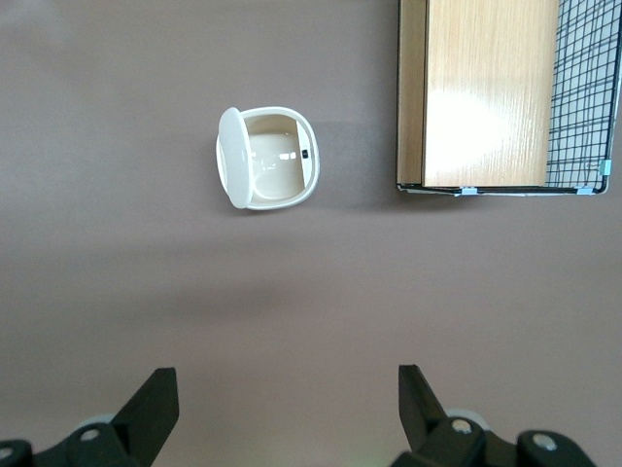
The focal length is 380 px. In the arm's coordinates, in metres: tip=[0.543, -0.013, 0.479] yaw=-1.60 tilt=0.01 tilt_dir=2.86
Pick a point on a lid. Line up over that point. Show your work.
Lid: at (234, 140)
Going straight down, the gripper lands at: (311, 226)
Error right in the picture ≈ -0.086 m
Error up in the picture ≈ 0.126 m
Picture right, in the arm's axes = (cos(yaw), sin(yaw)) = (cos(-1.60), sin(-1.60)) = (-0.029, -1.000)
Picture up, in the arm's axes = (-sin(yaw), cos(yaw)) = (1.000, -0.029)
Move = error right × picture right + error up × picture up = -0.086 × (-0.029, -1.000) + 0.126 × (1.000, -0.029) = (0.128, 0.082) m
Goal = tip + move = (0.543, -0.013) + (0.128, 0.082) = (0.671, 0.069) m
Distance to move = √(0.128² + 0.082²) = 0.152 m
Already lined up (within 0.02 m)? 0.152 ≥ 0.02, so no
